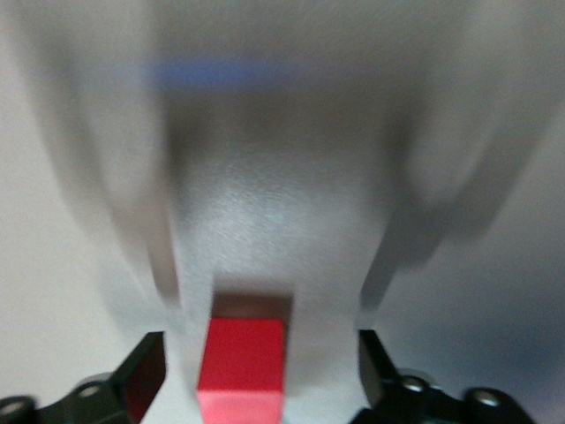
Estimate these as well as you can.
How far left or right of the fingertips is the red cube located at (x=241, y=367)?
0.8 cm to the left.
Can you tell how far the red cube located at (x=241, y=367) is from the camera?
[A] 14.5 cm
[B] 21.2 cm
A
